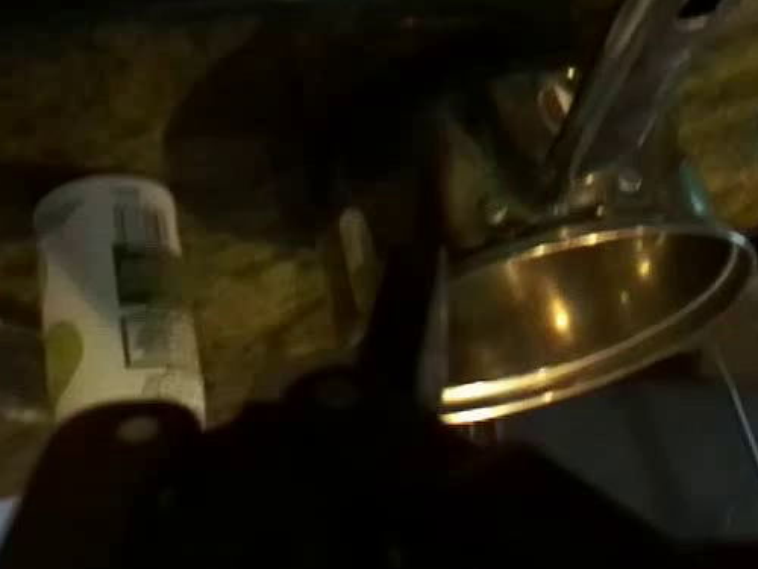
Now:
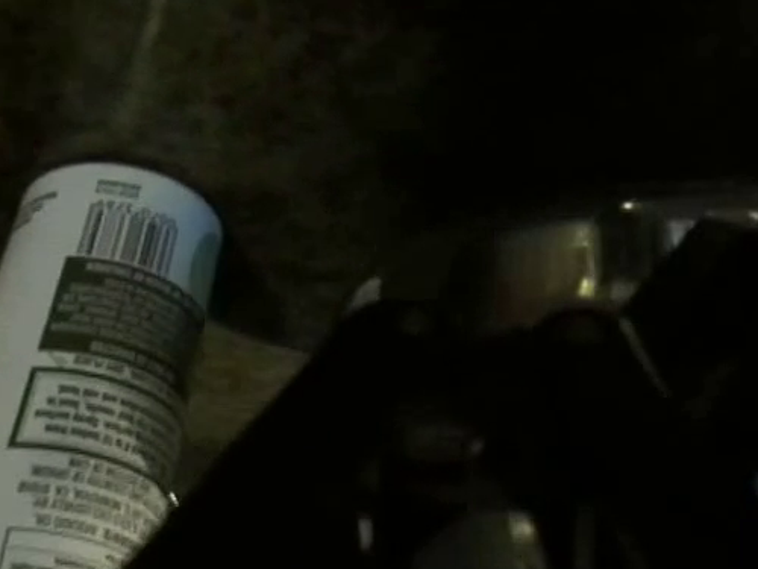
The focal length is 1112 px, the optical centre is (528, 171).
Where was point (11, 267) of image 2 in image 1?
[65, 251]
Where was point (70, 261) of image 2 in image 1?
[115, 246]
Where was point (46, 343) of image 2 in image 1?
[122, 300]
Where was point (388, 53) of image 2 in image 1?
[320, 101]
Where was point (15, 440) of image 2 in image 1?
[129, 364]
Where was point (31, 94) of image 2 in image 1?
[73, 139]
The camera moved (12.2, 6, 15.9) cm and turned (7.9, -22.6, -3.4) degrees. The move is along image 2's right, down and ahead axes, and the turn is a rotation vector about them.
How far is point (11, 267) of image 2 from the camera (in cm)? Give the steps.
Same point in image 1: (65, 251)
Lens distortion: small
Without the rotation = (65, 251) rotated by (-7.9, 22.6, 3.4) degrees = (517, 383)
Parallax in x = 517 - 11 = 506 px
Pixels from centre = 517 - 528 = -11 px
Depth = (focal length · move right - pixels from centre · move ahead) / parallax = (1112 · 12.2 - (-11) · 15.9) / 506 = (13566.4 - (-174.9)) / 506 = 13741.3 / 506 = 27.2 cm
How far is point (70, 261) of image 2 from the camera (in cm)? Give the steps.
Same point in image 1: (115, 246)
Lens distortion: small
Without the rotation = (115, 246) rotated by (-7.9, 22.6, 3.4) degrees = (561, 384)
Parallax in x = 561 - 70 = 491 px
Pixels from centre = 561 - 528 = 33 px
Depth = (focal length · move right - pixels from centre · move ahead) / parallax = (1112 · 12.2 - 33 · 15.9) / 491 = (13566.4 - 524.7) / 491 = 13041.7 / 491 = 26.6 cm
